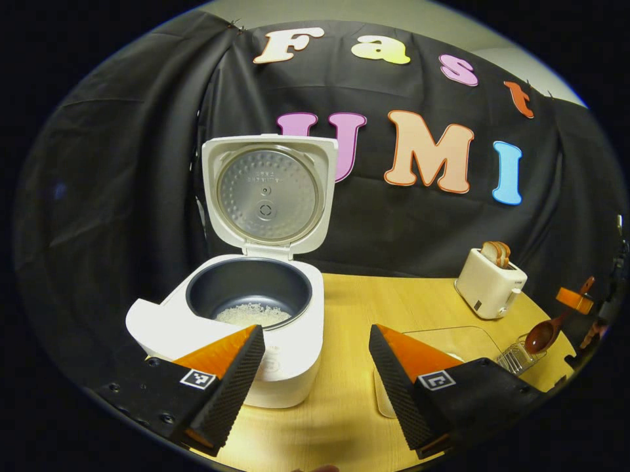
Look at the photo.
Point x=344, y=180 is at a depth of 25.4 in.
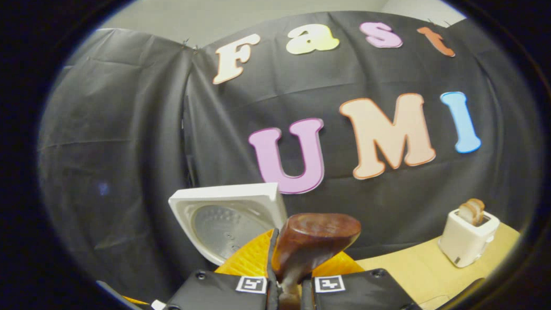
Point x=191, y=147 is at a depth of 24.7 in.
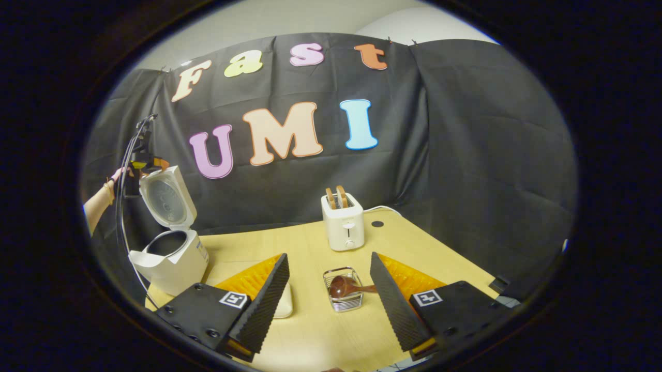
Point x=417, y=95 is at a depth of 30.0 in.
